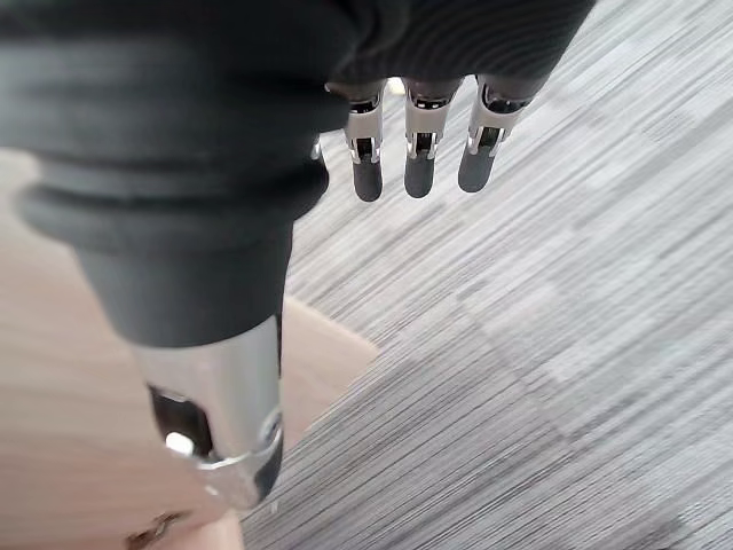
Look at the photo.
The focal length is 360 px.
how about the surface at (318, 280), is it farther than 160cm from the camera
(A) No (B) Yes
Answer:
A
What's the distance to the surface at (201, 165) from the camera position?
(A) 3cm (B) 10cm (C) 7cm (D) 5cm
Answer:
D
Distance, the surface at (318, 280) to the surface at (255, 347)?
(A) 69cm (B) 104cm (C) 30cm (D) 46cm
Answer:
A
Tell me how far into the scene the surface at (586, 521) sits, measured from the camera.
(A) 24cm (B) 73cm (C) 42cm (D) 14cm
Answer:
C
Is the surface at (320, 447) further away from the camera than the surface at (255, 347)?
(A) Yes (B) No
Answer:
A
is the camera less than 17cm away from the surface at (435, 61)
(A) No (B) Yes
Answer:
B
